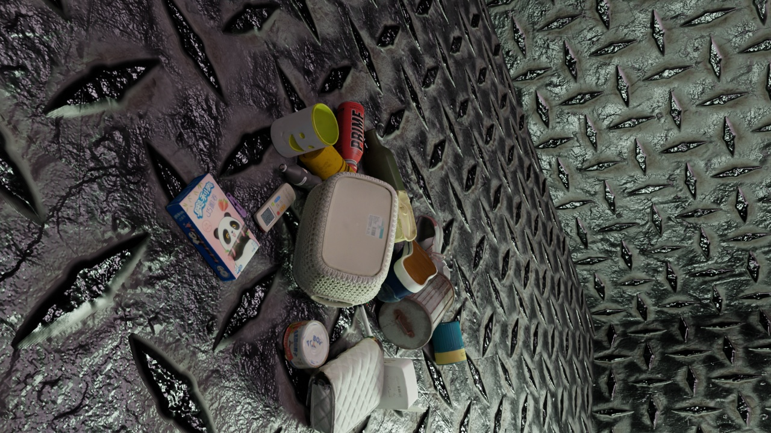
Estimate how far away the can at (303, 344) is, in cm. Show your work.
Edges: (306, 320), (306, 369)
True size parallel to the image plane ~ 8.8 cm
Size in pixels = 369 - 320 = 49 px
Focal length ~ 550 px
Distance = focal length * true size / size in pixels = 550 * 8.8 / 49 = 98.8 cm
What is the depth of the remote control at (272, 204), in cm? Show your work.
Edges: (292, 188), (258, 225)
True size parallel to the image plane ~ 9.5 cm
Size in pixels = sqrt((292 - 258)**2 + (225 - 188)**2) = 50 px
Distance = focal length * true size / size in pixels = 550 * 9.5 / 50 = 104.5 cm
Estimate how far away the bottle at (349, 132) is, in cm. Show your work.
Edges: (354, 101), (352, 171)
True size parallel to the image plane ~ 15.9 cm
Size in pixels = sqrt((354 - 352)**2 + (171 - 101)**2) = 70 px
Distance = focal length * true size / size in pixels = 550 * 15.9 / 70 = 124.9 cm
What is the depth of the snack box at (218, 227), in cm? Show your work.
Edges: (185, 187), (246, 266)
True size parallel to the image plane ~ 15.8 cm
Size in pixels = sqrt((246 - 185)**2 + (266 - 187)**2) = 100 px
Distance = focal length * true size / size in pixels = 550 * 15.8 / 100 = 86.9 cm
